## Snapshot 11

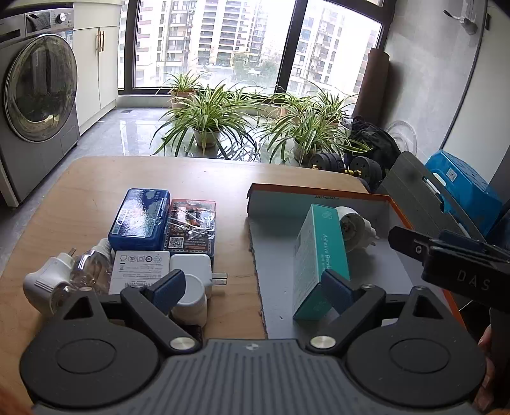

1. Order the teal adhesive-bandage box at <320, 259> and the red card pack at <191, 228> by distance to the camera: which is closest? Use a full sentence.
Between the teal adhesive-bandage box at <320, 259> and the red card pack at <191, 228>, the one that comes first in depth is the teal adhesive-bandage box.
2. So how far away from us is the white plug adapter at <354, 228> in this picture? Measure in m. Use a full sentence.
The z-distance from the camera to the white plug adapter at <354, 228> is 0.270 m.
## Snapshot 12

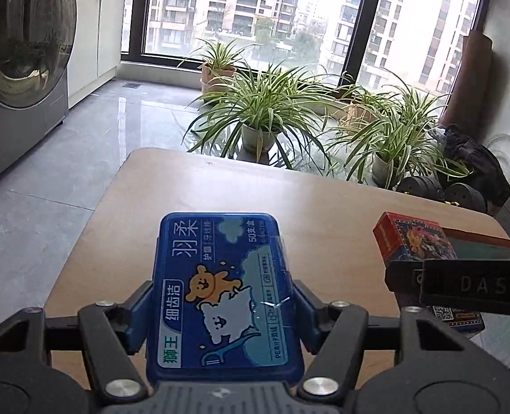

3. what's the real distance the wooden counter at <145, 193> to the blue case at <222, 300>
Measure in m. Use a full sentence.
The real-world distance between the wooden counter at <145, 193> and the blue case at <222, 300> is approximately 0.236 m.
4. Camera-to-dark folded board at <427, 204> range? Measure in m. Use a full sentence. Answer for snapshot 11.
Seen from the camera, the dark folded board at <427, 204> lies at a depth of 0.624 m.
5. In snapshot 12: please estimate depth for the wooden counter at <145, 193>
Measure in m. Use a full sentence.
The distance from the camera to the wooden counter at <145, 193> is 0.332 m.
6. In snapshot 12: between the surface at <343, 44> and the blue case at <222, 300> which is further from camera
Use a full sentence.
Checking the surface at <343, 44> against the blue case at <222, 300>, the farther from the camera turns out to be the surface at <343, 44>.
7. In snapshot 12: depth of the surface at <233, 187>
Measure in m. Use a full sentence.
The distance from the camera to the surface at <233, 187> comes out to 0.369 m.
